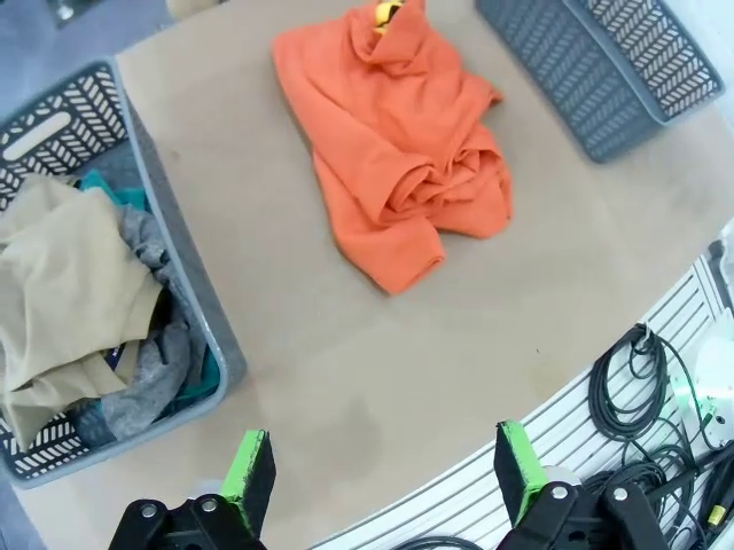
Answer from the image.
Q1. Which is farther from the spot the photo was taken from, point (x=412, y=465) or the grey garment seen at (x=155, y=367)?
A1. point (x=412, y=465)

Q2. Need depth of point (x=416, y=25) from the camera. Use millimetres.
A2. 357

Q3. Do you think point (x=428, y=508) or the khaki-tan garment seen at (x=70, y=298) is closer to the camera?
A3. khaki-tan garment seen at (x=70, y=298)

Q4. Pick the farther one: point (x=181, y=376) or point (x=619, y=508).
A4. point (x=181, y=376)

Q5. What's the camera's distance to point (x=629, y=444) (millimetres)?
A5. 556

